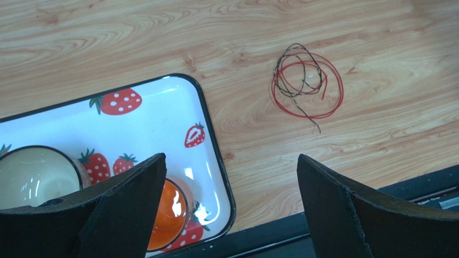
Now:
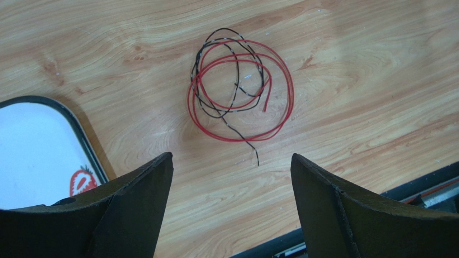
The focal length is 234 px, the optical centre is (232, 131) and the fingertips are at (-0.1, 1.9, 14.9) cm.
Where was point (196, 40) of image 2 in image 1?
[278, 52]
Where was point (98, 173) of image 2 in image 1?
[209, 126]
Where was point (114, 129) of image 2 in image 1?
[220, 102]
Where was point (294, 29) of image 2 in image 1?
[341, 50]
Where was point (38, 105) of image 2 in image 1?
[181, 79]
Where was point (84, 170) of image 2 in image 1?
[197, 126]
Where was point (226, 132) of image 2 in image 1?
[296, 111]
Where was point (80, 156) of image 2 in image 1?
[198, 116]
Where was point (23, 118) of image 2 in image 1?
[171, 86]
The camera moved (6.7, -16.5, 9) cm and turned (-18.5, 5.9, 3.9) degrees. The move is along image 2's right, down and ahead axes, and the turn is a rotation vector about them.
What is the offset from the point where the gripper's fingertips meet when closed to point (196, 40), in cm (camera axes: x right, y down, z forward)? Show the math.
Match in image 1: (278, 52)
Lens distortion: small
Corrected for the turn = (278, 52) rotated by (18.5, -5.9, -3.9) degrees = (250, -47)
Parallax in y = -47 - 40 = -87 px
Pixels from centre = -47 - 131 = -178 px
Depth = (focal length * move down - pixels from centre * move ahead) / parallax = (234 * (-16.5) - (-178) * 9) / (-87) = (-3861 - (-1602)) / (-87) = -2259 / (-87) = 26.0 cm
Right of the camera = (x - centre x) * depth / focal length = (196 - 232) * 26.0 / 234 = -4.0 cm
Down from the camera = (y - centre y) * depth / focal length = (40 - 131) * 26.0 / 234 = -10.1 cm
From the fingertips = (right, down, depth) - fingertips = (-4.0, -10.1, 26.0) - (-0.1, 1.9, 14.9) = (-3.9, -12.0, 11.1) cm
Between the fingers? no
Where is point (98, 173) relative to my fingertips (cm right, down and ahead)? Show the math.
Match in image 1: (209, 126)
Lens distortion: small
Corrected for the turn = (209, 126) rotated by (18.5, -5.9, -3.9) degrees = (179, 49)
Parallax in y = 49 - 173 = -124 px
Pixels from centre = 49 - 131 = -82 px
Depth = (focal length * move down - pixels from centre * move ahead) / parallax = (234 * (-16.5) - (-82) * 9) / (-124) = (-3861 - (-738)) / (-124) = -3123 / (-124) = 25.2 cm
Right of the camera: about -14.7 cm
Down from the camera: about 4.6 cm
From the fingertips = (right, down, depth) - fingertips = (-14.7, 4.6, 25.2) - (-0.1, 1.9, 14.9) = (-14.6, 2.7, 10.3) cm
Between the fingers? no
